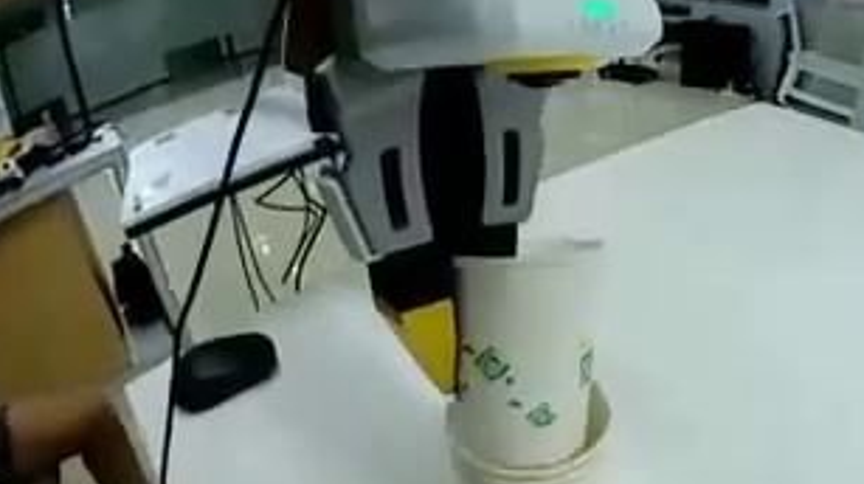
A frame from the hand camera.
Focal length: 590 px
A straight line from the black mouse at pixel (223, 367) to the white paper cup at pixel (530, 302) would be 13.4 inches long.
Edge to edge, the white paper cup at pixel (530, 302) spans 2.1 inches.
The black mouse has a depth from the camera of 18.0 inches.
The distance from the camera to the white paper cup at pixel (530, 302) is 8.2 inches.
